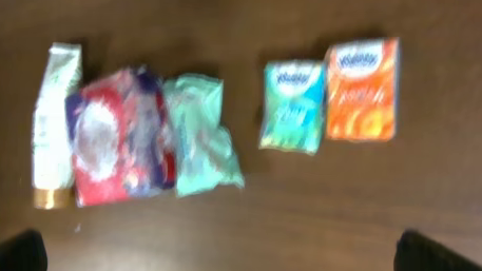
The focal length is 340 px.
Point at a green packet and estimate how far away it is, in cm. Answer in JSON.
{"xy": [208, 163], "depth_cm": 33.6}
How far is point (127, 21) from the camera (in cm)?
43.4
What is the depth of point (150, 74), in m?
0.393
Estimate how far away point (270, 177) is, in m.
0.342
